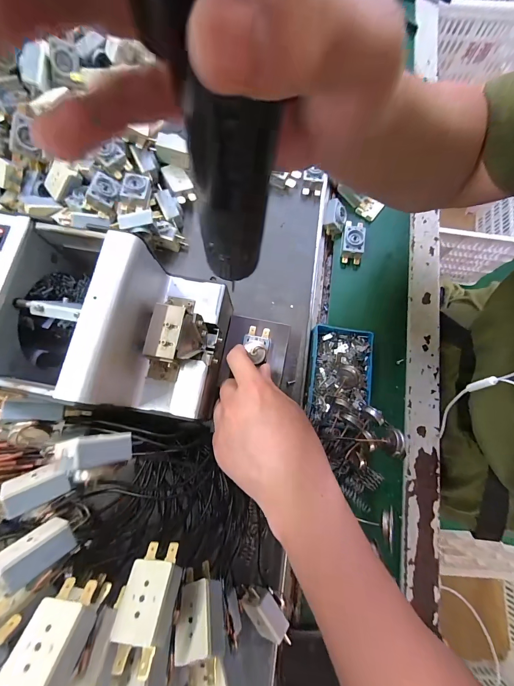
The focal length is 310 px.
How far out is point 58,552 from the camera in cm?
19.0

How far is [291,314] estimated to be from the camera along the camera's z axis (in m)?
0.363

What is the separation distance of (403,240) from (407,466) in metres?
0.267

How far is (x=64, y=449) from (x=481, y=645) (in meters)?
1.314

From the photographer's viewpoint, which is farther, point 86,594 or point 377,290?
point 377,290

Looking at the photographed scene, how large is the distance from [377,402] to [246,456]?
0.668 ft

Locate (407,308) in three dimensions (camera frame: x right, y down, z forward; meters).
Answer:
(0.192, -0.043, 0.388)

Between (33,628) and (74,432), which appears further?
(74,432)

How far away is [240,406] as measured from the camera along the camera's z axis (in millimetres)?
244

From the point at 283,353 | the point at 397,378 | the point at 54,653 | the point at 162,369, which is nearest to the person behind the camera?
the point at 54,653

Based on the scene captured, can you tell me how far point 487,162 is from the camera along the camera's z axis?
24.8cm

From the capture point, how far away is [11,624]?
0.543 feet

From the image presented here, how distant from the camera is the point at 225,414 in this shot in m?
0.252

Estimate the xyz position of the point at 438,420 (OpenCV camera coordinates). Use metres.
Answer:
(0.211, 0.090, 0.356)

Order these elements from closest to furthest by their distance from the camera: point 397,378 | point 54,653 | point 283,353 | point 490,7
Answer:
point 54,653, point 283,353, point 397,378, point 490,7

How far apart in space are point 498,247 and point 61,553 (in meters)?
1.203

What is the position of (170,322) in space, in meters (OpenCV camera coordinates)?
(-0.070, -0.017, 0.249)

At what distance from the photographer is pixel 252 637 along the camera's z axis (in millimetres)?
286

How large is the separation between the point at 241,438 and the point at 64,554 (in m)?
0.132

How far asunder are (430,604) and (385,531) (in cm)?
15.3

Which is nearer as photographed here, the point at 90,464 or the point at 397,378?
the point at 90,464

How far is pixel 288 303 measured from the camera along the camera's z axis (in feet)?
1.193

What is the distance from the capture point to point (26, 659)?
5.85 inches
